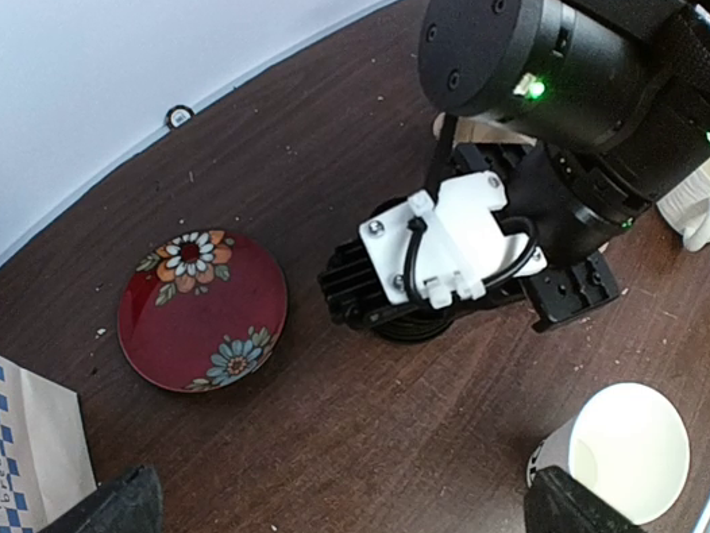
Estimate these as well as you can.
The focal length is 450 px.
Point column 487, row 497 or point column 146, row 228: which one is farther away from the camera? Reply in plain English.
Of point column 487, row 497 and point column 146, row 228, the one with the larger depth is point column 146, row 228.
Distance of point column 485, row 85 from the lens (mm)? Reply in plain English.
The range from the camera to point column 485, row 85 is 108 mm.
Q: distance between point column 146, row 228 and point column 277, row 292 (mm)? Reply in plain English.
Point column 146, row 228 and point column 277, row 292 sit about 172 mm from each other.
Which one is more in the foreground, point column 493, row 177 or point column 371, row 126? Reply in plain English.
Comparing point column 493, row 177 with point column 371, row 126, the nearer to the camera is point column 493, row 177.
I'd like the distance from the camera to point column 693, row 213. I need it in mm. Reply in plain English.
Looking through the camera, point column 693, row 213 is about 396 mm away.
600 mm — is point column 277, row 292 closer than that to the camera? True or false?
true
